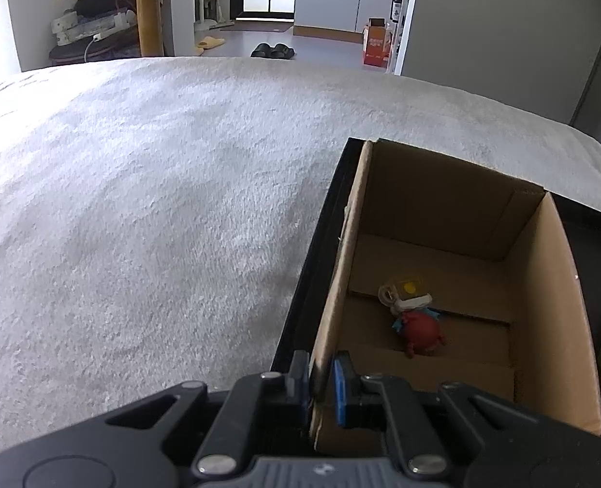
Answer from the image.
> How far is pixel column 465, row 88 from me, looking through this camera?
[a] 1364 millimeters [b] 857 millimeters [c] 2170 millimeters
[a]
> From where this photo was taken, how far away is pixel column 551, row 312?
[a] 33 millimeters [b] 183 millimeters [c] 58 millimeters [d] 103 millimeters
[b]
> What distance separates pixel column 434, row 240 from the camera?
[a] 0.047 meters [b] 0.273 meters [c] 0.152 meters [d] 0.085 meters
[b]
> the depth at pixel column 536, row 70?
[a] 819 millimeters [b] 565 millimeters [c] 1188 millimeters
[c]
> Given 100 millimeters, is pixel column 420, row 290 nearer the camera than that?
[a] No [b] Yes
[a]
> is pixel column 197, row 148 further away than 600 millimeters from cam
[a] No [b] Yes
[a]
